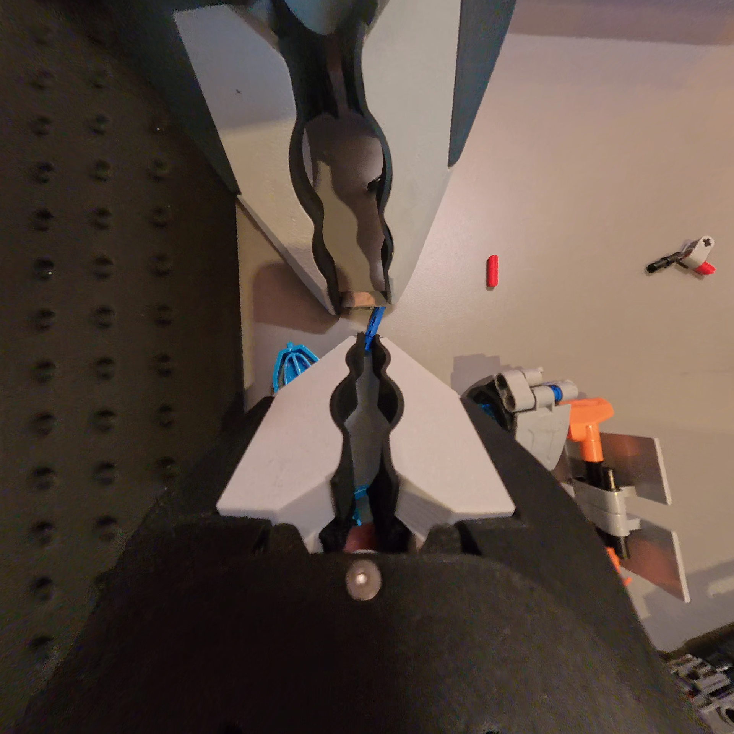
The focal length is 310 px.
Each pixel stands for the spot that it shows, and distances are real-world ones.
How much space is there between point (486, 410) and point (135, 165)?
0.186 m

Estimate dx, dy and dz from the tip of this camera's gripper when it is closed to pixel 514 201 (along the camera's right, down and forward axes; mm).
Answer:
(79, -74, 13)

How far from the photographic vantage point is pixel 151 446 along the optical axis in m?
0.127

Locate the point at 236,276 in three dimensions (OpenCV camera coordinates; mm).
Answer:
(-65, -45, 152)

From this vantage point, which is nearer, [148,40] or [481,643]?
[481,643]

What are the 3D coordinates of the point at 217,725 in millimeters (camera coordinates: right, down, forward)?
(-18, 42, 36)

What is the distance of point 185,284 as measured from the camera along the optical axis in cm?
13.4

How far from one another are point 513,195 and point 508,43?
3.48 inches

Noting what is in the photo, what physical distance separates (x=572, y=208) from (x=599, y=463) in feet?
0.436

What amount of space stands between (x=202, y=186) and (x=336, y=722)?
17.8 centimetres

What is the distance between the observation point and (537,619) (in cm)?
4.5

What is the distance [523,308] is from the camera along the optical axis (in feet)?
0.529

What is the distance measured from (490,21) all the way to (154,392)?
0.162 metres

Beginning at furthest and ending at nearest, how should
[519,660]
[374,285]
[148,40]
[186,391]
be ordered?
[374,285], [186,391], [148,40], [519,660]

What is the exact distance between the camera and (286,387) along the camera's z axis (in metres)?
0.098

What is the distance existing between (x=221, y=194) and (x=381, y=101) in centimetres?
9.6

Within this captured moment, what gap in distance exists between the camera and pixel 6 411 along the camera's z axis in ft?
0.411

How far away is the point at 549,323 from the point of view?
0.529 ft

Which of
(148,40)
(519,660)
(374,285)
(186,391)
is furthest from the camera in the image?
(374,285)

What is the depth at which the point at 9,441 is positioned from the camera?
0.408 ft

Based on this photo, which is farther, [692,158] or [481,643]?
[692,158]

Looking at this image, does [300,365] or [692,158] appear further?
[692,158]

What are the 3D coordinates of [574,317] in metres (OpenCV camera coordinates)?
(0.109, -0.026, 0.162)

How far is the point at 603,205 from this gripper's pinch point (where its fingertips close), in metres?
0.148

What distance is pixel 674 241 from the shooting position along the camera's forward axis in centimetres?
16.8

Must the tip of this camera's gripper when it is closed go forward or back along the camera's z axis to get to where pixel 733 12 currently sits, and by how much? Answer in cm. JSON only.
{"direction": "forward", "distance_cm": 2.7}

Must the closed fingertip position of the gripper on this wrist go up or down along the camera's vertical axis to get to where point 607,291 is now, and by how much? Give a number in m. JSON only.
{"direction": "up", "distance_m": 0.025}
